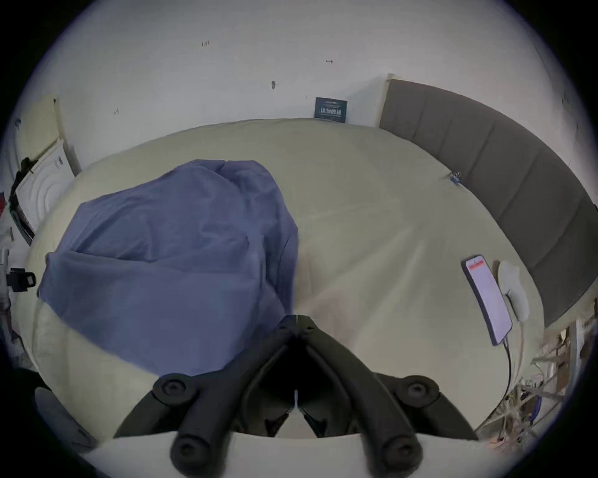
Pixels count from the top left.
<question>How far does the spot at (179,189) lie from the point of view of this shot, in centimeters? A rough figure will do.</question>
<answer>Close to 23cm.</answer>
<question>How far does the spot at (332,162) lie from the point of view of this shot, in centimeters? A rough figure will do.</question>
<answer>Close to 38cm.</answer>
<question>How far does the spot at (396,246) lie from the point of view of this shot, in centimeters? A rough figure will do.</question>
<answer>Close to 23cm.</answer>
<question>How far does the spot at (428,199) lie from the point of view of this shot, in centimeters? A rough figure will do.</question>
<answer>Close to 31cm.</answer>
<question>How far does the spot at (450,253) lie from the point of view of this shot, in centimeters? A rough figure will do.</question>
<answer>Close to 22cm.</answer>
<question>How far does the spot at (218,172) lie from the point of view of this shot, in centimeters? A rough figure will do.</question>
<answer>Close to 26cm.</answer>
